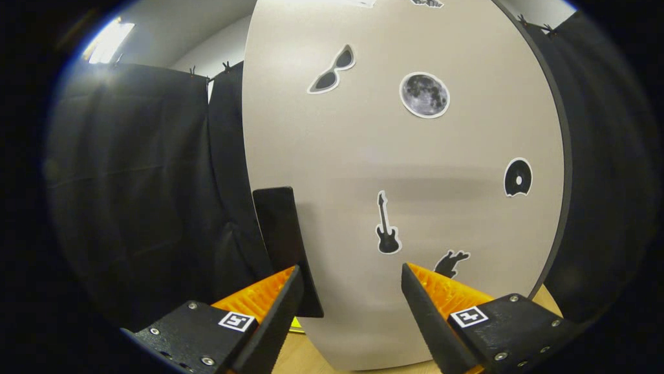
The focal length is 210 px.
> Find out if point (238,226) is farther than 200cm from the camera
no
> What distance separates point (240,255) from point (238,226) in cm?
18.0cm
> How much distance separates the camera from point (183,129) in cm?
Roughly 82.9cm.
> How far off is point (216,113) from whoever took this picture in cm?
I'd estimate 101.3cm.
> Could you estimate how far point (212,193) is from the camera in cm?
Close to 94.0cm.
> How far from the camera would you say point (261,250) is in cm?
Depth: 105.2cm.
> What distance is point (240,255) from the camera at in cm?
Close to 100.3cm.
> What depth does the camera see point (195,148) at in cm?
Maybe 88.7cm.
